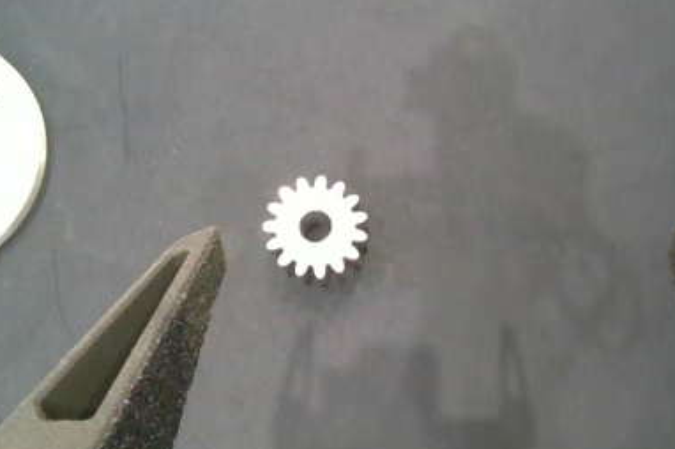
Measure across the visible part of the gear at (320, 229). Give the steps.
Actual size ≈ 4.9 cm
Edge pixels: (268, 210), (363, 245)
Apparent size = √((363 - 268)² + (245 - 210)²) = 101 px
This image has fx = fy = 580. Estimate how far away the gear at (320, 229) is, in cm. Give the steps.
Distance = focal length · actual size / apparent size = 580 · 4.9 / 101 = 28.1 cm
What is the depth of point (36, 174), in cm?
30.0
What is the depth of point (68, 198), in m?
0.305
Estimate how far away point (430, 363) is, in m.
0.300
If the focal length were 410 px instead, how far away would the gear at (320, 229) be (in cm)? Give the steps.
Distance = focal length · actual size / apparent size = 410 · 4.9 / 101 = 19.9 cm
